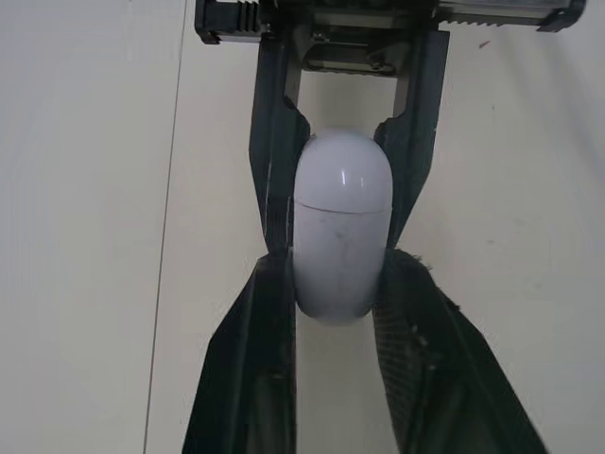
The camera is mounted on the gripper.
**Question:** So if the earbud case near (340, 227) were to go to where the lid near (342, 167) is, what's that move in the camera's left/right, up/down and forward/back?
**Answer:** right 0.0 inches; up 0.5 inches; forward 0.0 inches

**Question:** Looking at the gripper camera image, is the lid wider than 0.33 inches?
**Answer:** yep

